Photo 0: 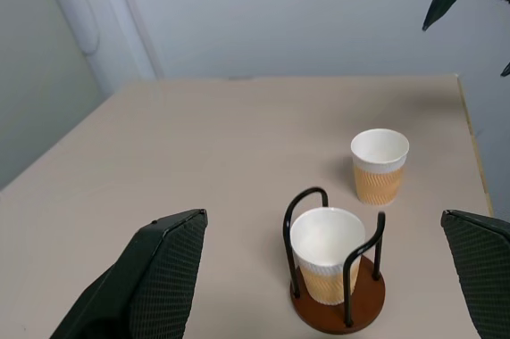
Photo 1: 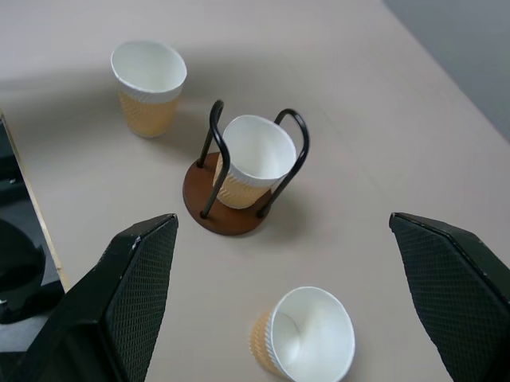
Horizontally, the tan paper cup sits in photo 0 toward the right.
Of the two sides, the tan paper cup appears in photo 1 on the left.
